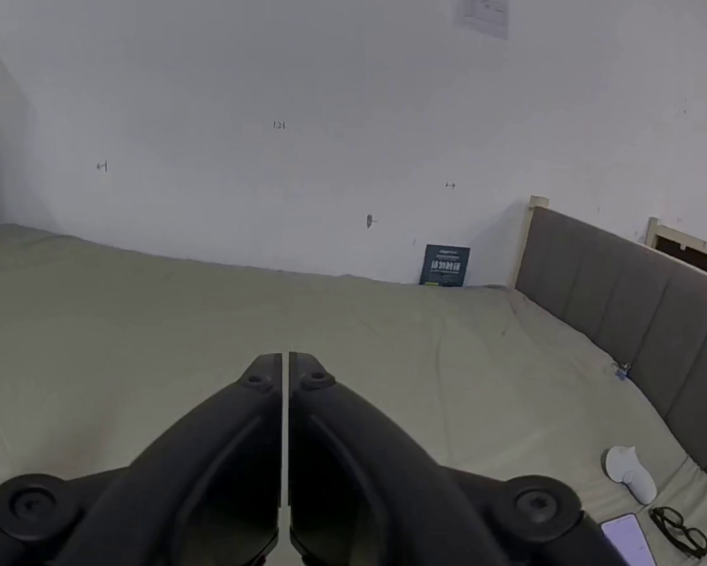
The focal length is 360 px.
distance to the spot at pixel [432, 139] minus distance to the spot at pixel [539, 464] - 616 millimeters
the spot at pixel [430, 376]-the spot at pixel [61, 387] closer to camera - The spot at pixel [61, 387]
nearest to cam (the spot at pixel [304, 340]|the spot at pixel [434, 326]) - The spot at pixel [304, 340]
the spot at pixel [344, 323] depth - 897 millimeters
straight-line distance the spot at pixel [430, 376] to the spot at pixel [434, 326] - 229 millimeters
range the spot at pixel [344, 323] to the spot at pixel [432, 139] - 682 millimeters
